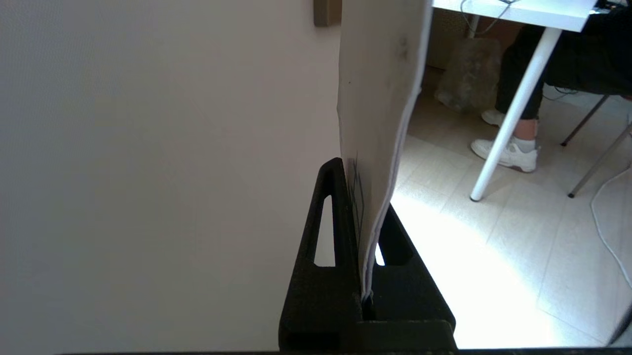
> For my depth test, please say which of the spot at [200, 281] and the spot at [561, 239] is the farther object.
The spot at [561, 239] is deeper.
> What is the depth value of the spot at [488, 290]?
Its depth is about 106.6 centimeters.
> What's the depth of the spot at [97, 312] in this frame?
Depth: 36.2 centimeters.
